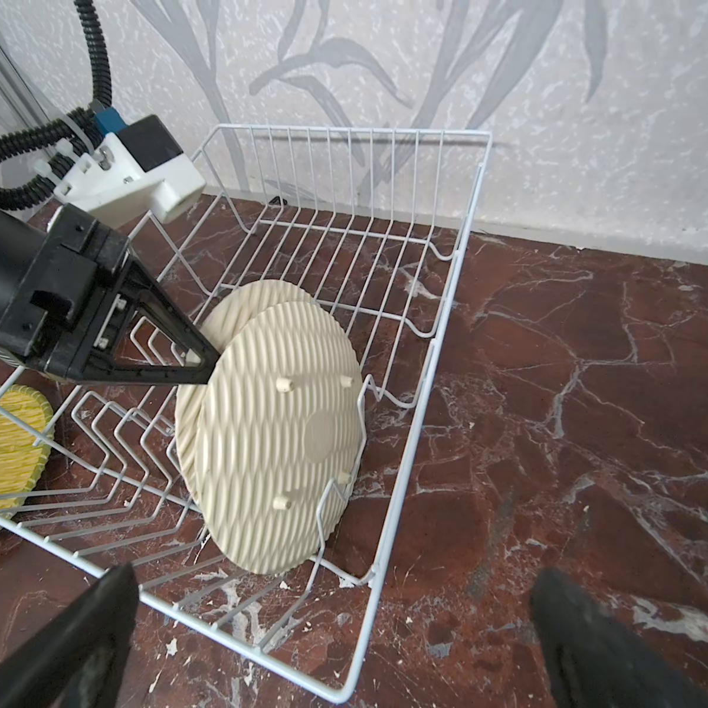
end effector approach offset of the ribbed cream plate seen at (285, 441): 0.15 m
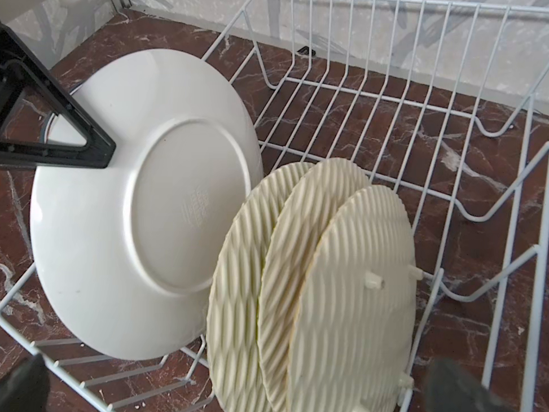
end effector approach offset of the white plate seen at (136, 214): 0.12 m
